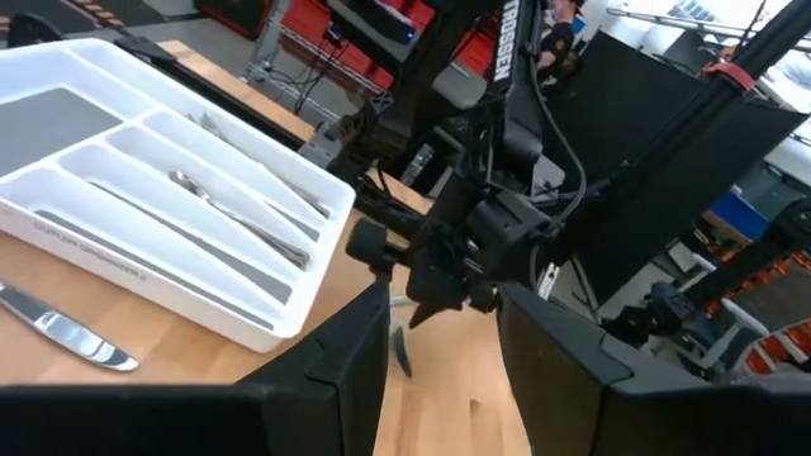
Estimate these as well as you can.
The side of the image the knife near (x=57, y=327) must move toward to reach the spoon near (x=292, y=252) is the right.
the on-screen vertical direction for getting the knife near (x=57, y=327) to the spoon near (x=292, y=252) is up
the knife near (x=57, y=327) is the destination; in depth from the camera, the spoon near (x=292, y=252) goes closer
